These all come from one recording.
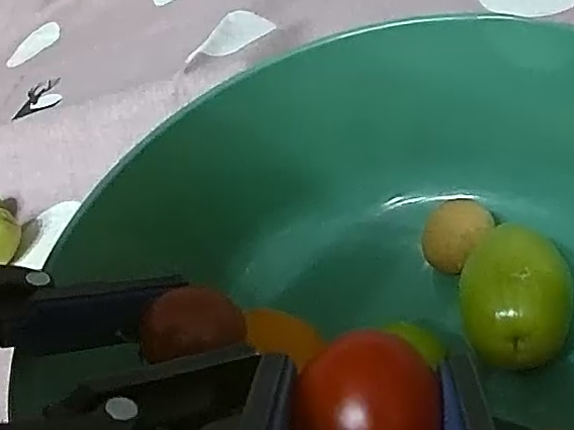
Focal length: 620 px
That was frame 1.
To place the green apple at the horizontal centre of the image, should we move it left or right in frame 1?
left
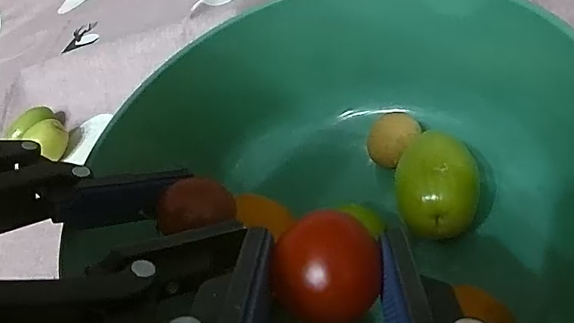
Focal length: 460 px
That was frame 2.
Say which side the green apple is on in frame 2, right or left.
right
